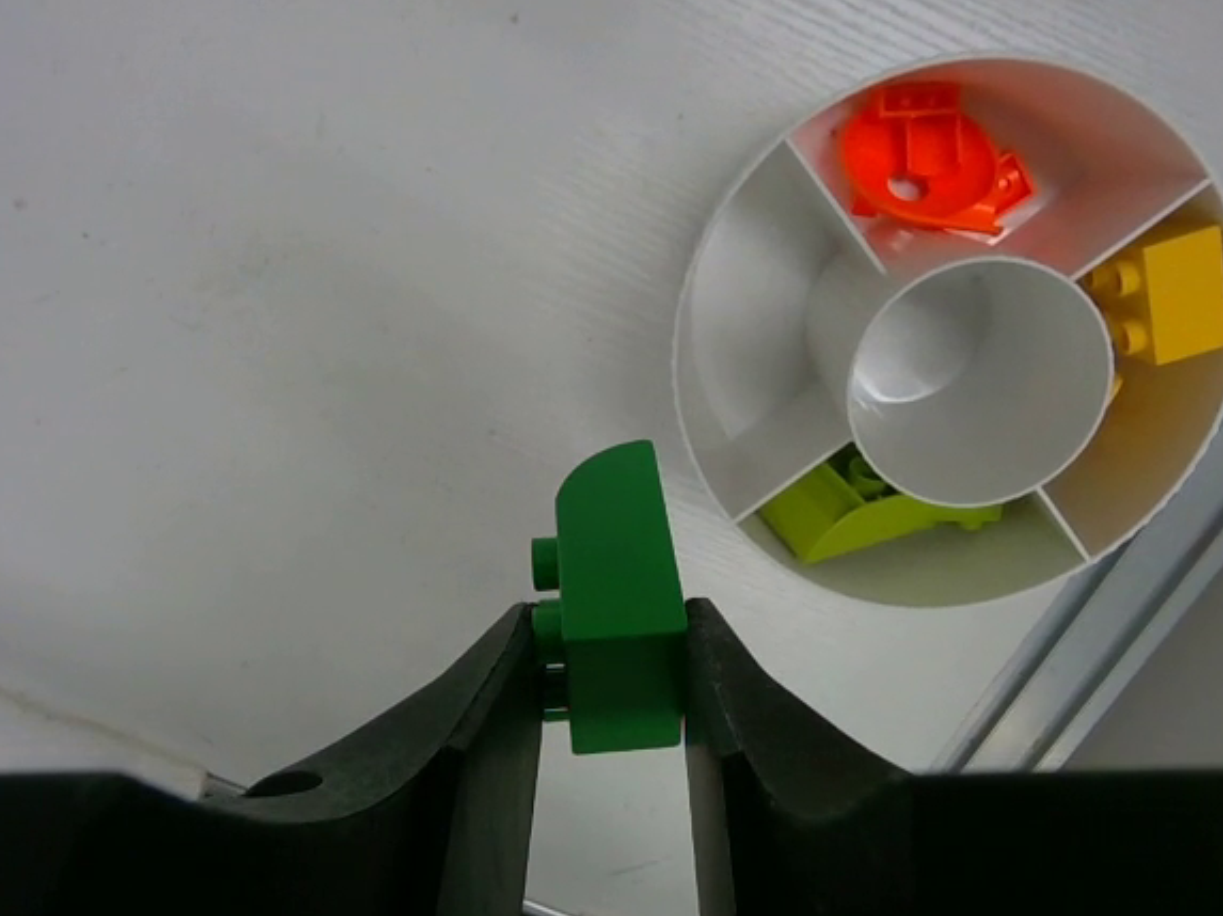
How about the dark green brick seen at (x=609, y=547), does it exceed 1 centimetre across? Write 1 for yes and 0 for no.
1
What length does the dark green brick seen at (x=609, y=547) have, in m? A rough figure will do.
0.05
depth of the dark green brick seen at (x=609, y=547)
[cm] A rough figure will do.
14
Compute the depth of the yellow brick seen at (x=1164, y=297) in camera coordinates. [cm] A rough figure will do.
21
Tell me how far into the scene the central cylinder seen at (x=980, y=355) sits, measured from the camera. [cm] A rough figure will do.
28
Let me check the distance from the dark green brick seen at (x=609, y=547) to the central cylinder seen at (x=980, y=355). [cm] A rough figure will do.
19
